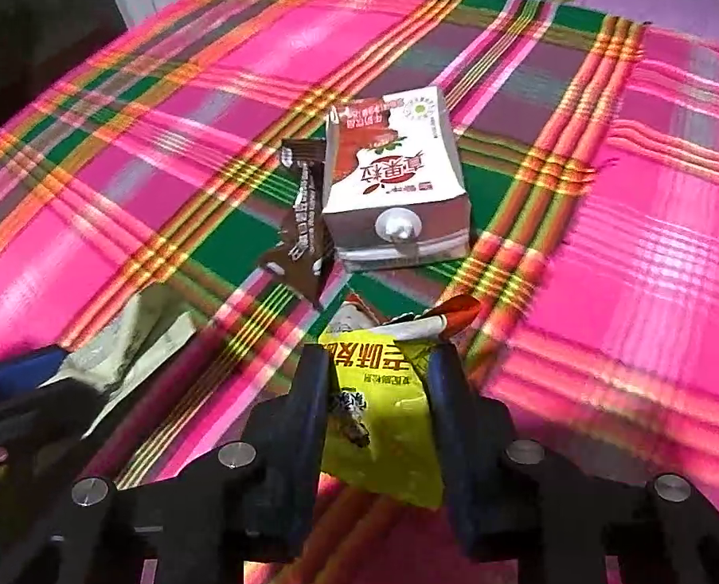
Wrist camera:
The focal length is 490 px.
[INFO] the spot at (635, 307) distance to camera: 16.1 centimeters
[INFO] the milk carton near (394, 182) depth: 17.1 centimeters
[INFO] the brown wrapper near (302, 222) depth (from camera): 19.6 centimeters
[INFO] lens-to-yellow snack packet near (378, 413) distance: 11.7 centimeters
